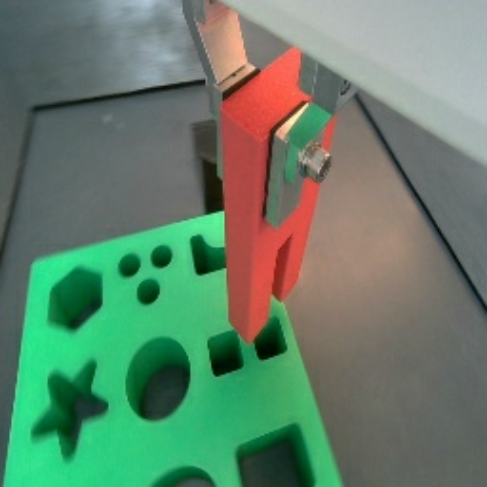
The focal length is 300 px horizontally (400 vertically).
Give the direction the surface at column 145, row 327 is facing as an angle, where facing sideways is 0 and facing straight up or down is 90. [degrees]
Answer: about 89°
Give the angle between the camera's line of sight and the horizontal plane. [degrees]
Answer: about 53°
